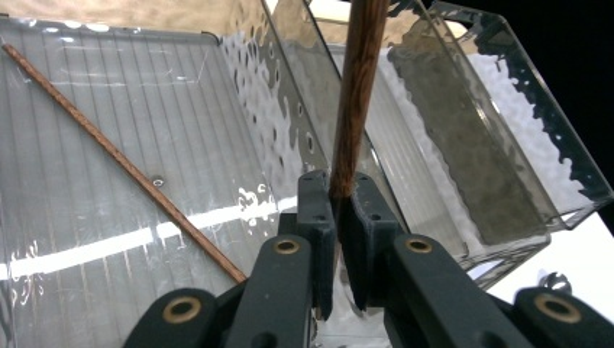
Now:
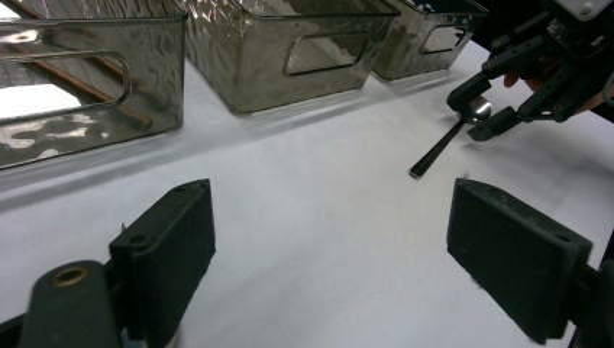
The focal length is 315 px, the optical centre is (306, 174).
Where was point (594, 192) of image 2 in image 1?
out of view
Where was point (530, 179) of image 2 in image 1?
out of view
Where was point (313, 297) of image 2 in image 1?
out of view
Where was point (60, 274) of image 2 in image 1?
on the gripper
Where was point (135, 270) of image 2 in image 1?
on the gripper
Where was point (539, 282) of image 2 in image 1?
on the gripper
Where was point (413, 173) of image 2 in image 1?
out of view
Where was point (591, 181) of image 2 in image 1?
out of view
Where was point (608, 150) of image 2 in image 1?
out of view
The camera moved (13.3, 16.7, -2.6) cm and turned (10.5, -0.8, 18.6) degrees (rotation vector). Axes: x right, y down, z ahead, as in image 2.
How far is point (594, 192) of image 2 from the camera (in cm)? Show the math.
In image 1: out of view, so can't triangulate
Depth ≈ 31.3 cm
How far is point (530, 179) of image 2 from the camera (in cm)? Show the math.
In image 1: out of view, so can't triangulate
Depth ≈ 29.6 cm
